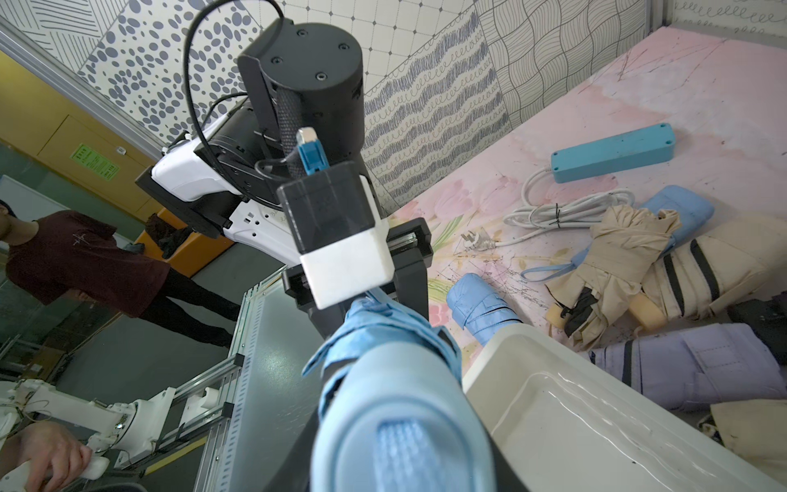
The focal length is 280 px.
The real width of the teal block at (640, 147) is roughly 6 cm.
